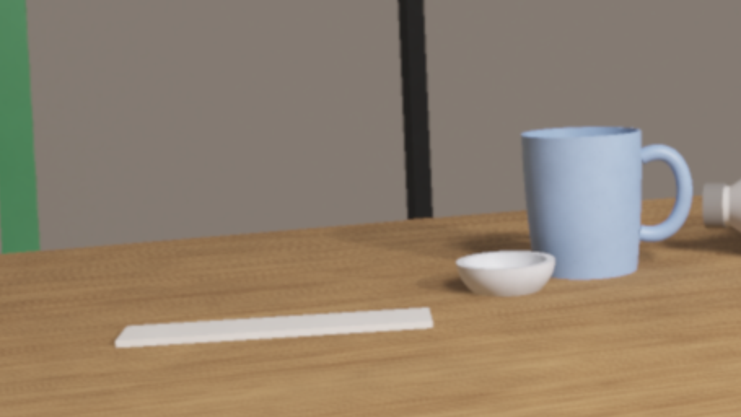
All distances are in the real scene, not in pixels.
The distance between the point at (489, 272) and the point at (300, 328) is 12.2 cm.
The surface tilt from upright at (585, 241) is 5 degrees.
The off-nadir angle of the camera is 82 degrees.
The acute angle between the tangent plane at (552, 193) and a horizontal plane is 87 degrees.
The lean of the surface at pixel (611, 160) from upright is 1 degree.
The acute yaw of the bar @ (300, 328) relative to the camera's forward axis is 90 degrees.
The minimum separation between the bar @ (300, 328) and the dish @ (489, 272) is 4.6 cm.
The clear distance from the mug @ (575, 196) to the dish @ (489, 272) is 1.1 cm.
